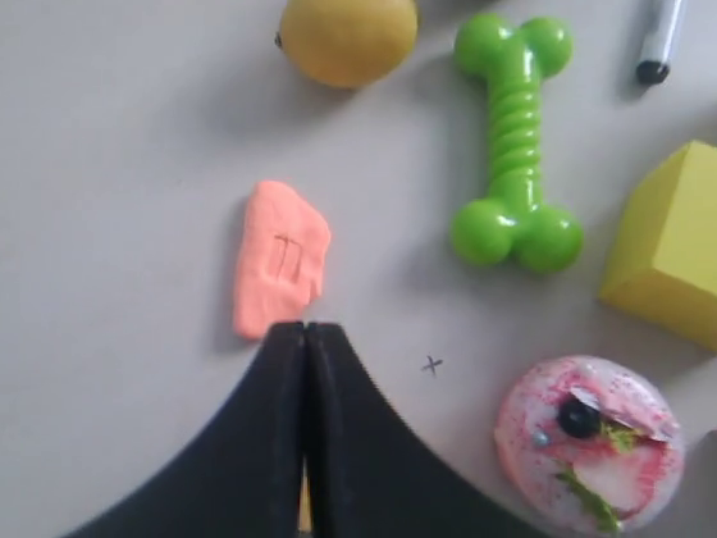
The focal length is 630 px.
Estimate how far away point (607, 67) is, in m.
0.35
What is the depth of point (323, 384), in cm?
9.2
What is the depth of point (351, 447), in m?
0.08
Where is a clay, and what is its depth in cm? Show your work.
Location: (281, 258)
Edges: (236, 256), (324, 269)
Size in the image = sqrt((324 - 236)^2 + (269 - 256)^2) = 89 px
Real size ≈ 4.4 cm
Depth = focal length * real size / size in the image = 630 * 4.4 / 89 = 31.1 cm
